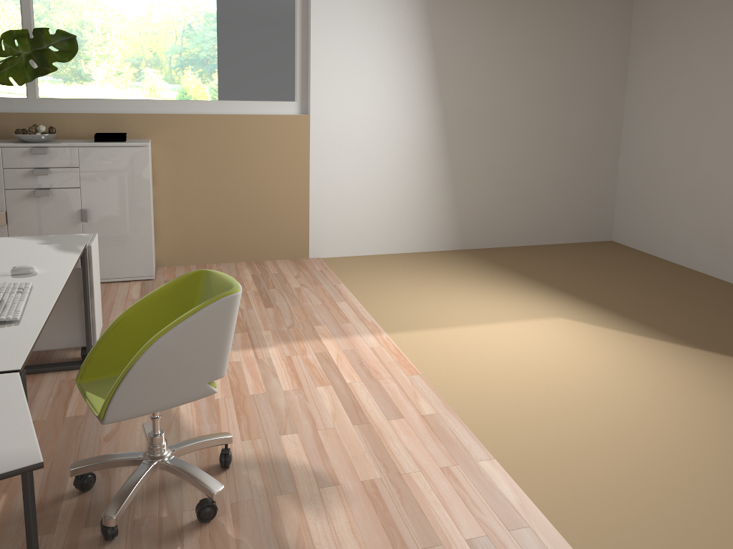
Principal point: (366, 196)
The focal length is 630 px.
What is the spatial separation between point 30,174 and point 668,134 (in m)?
5.48

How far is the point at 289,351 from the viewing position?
3735mm

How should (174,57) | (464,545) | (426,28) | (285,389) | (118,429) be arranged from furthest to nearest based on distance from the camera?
(426,28) → (174,57) → (285,389) → (118,429) → (464,545)

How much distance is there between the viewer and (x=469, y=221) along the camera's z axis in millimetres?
6190

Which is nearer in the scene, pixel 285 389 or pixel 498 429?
pixel 498 429

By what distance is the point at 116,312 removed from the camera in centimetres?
430

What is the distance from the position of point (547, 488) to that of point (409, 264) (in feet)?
10.6

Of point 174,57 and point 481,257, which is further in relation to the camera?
point 481,257

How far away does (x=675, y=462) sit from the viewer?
2.70m

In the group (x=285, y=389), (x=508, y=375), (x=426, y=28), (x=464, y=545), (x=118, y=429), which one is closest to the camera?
(x=464, y=545)

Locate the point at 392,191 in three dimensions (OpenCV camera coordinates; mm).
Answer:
(245, -45, 5901)

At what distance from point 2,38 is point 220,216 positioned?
2119 mm

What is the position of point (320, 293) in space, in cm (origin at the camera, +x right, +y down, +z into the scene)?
(-35, 74, 479)

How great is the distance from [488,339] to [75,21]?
3.96 metres

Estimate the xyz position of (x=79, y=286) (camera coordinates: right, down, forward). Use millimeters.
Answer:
(-1561, 489, 3431)

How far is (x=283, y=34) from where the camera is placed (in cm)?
547

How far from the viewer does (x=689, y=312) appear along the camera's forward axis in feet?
15.0

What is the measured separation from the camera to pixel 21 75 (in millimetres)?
4632

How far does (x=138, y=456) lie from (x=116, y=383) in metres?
0.45

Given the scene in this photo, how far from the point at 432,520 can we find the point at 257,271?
3.27m

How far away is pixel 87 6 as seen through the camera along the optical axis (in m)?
4.98

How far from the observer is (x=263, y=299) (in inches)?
182

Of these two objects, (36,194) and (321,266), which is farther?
(321,266)
